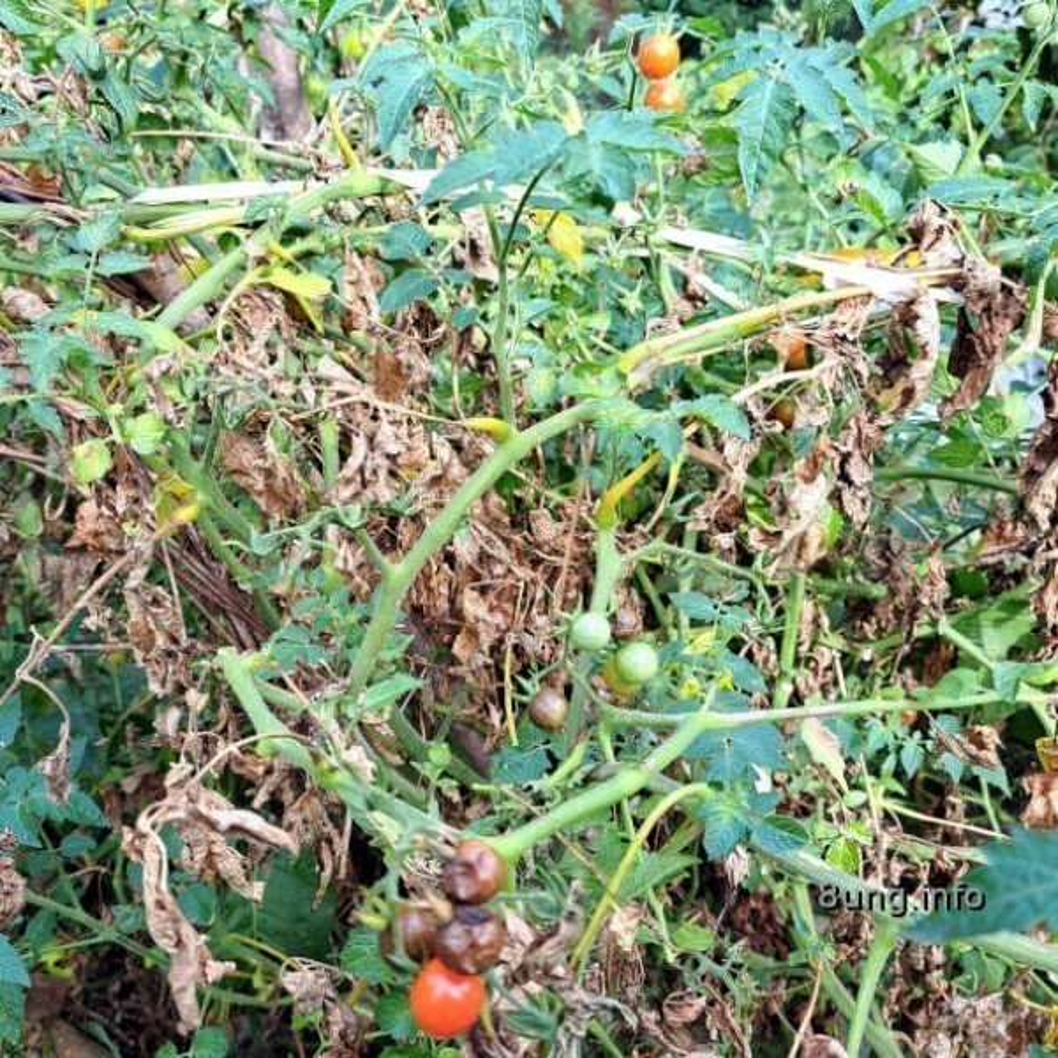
> Please determine whether the point at (568, 337) is closer to the camera than the green leaf at pixel (762, 127).
No.
> Camera-to-tomato cluster at pixel (452, 940) range?
The tomato cluster at pixel (452, 940) is at a depth of 20.7 in.
> How far from the camera would you say the green stem at pixel (448, 531) is?
The green stem at pixel (448, 531) sits 26.3 in from the camera.
> Quick one: depth of the brown rotten tomato at pixel (471, 940)?
From the viewpoint of this photo, the brown rotten tomato at pixel (471, 940) is 20.7 in away.
